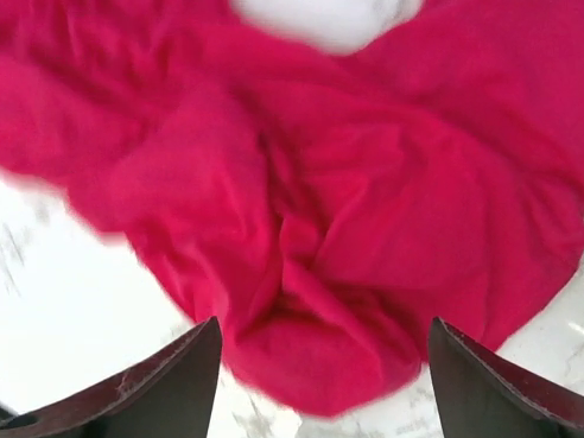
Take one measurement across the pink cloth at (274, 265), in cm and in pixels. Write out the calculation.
Real span ≈ 24.0 cm
Edges: (274, 38), (274, 398)
Span in pixels = 398 − 38 = 360 px
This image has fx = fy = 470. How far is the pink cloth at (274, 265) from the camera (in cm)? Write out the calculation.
Distance = focal length × real span ÷ span in pixels = 470 × 24.0 ÷ 360 = 31.3 cm
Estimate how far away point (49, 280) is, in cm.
36.4
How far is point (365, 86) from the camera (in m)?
0.295
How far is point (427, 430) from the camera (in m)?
0.352
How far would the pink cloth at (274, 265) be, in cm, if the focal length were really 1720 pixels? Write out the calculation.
Distance = focal length × real span ÷ span in pixels = 1720 × 24.0 ÷ 360 = 114.7 cm
